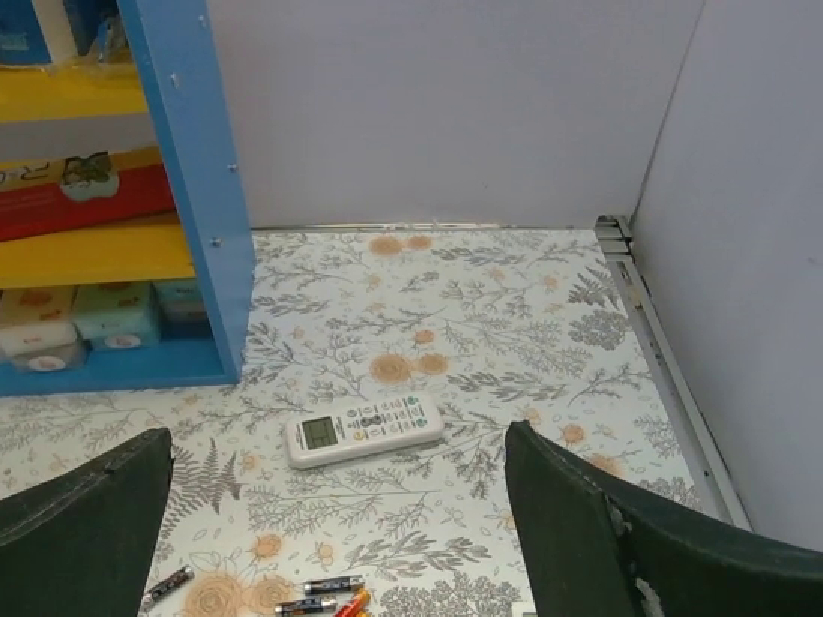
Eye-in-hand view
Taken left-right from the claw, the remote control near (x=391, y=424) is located 4 centimeters to the right.
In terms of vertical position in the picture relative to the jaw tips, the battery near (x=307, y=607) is further down.
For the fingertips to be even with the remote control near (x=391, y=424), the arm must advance 20 centimeters.
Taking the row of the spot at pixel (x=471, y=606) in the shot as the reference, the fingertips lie above it.
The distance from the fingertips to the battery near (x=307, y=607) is 30 centimeters.
